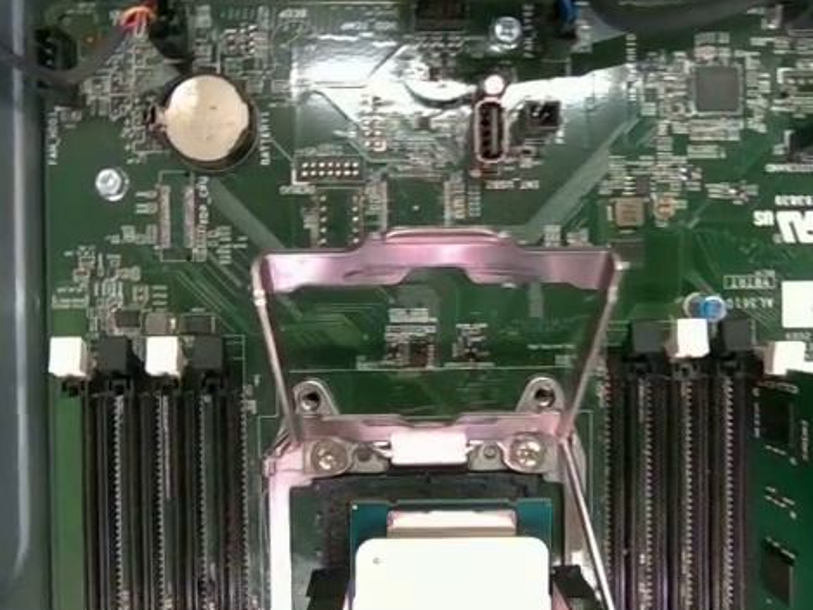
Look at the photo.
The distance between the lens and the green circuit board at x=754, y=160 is 16.7 cm.
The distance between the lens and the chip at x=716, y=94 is 16.7 cm.
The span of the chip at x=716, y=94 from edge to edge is 1.2 cm.
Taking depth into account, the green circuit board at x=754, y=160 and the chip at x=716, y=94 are 1.9 cm apart.
